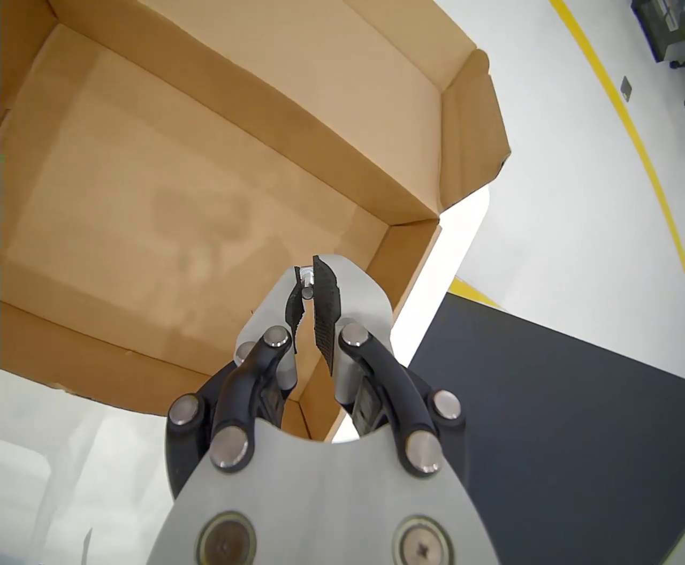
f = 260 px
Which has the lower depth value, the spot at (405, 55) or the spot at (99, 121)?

The spot at (99, 121).

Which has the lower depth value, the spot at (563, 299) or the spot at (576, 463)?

The spot at (576, 463).

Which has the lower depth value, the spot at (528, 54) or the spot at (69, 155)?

The spot at (69, 155).

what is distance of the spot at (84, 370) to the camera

6.6 inches.

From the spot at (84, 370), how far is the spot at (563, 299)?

84.6 inches.

